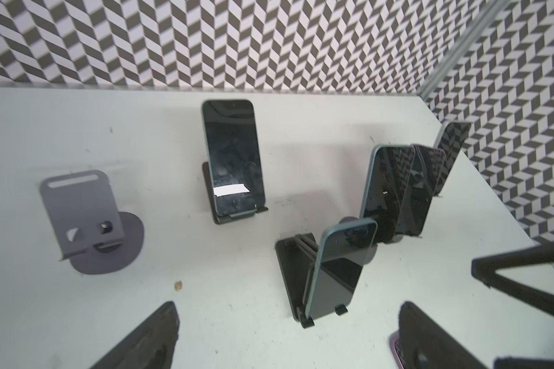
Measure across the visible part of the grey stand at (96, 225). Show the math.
True size: about 13.0 cm
Edge pixels: (78, 172), (113, 271)
Apparent size = sqrt((113 - 78)^2 + (271 - 172)^2) = 105 px
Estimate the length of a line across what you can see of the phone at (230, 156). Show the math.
True size: about 7.2 cm
Edge pixels: (208, 160), (259, 153)
Apparent size = sqrt((259 - 208)^2 + (160 - 153)^2) = 51 px
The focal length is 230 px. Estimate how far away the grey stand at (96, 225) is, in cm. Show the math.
Distance from the camera = focal length * true size / apparent size = 230 * 13.0 / 105 = 28.5 cm
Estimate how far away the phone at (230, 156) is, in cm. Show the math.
Distance from the camera = focal length * true size / apparent size = 230 * 7.2 / 51 = 32.5 cm
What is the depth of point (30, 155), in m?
0.351
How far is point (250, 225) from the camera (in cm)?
38.8
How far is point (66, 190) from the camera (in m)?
0.248
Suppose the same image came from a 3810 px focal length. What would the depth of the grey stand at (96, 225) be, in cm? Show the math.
Distance from the camera = focal length * true size / apparent size = 3810 * 13.0 / 105 = 471.7 cm
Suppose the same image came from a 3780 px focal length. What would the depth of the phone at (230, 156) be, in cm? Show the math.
Distance from the camera = focal length * true size / apparent size = 3780 * 7.2 / 51 = 533.6 cm
